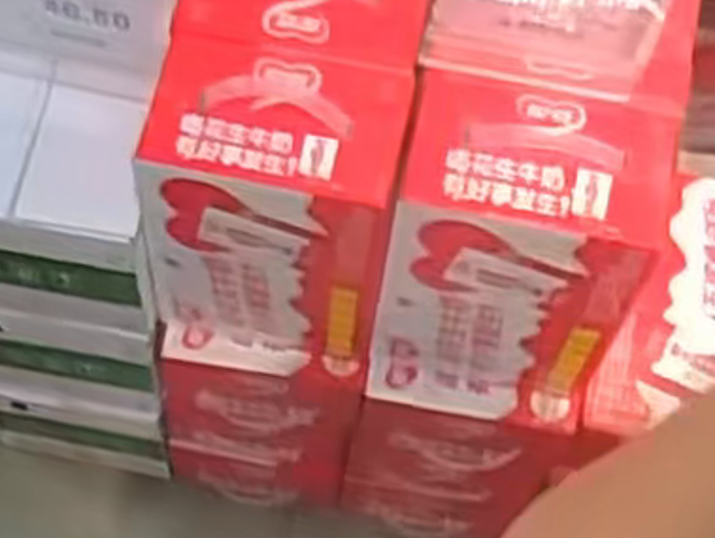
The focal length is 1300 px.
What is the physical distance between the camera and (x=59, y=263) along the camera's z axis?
1030mm

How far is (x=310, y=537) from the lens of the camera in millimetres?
1400

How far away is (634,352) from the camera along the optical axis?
118.6 cm

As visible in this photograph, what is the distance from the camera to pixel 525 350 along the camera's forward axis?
1.075m

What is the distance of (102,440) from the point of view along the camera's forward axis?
4.398 ft

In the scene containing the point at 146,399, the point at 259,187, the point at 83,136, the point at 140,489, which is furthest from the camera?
the point at 140,489

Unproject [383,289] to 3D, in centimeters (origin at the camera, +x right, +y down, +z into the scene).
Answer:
(2.0, 1.7, 102.5)

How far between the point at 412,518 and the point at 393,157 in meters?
0.589

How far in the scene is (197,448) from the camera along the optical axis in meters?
1.345

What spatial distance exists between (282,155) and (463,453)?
40.0 cm

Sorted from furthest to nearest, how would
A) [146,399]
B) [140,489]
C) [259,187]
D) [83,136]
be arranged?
1. [140,489]
2. [146,399]
3. [83,136]
4. [259,187]

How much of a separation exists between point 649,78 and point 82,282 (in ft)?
1.519

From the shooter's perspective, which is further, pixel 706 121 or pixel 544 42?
pixel 706 121

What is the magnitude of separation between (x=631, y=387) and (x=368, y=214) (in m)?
0.374

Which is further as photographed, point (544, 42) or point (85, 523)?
point (85, 523)

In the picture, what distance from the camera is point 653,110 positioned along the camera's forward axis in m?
0.974

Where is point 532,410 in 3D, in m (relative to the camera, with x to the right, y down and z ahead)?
(0.151, 0.124, 1.144)

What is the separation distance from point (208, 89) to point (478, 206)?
0.679 feet

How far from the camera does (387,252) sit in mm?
977

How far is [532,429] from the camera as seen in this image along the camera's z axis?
1153mm

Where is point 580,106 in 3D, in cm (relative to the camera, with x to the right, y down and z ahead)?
(15.4, -11.2, 94.9)

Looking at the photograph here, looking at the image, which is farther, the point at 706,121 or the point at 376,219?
the point at 706,121

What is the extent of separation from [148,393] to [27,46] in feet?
1.277
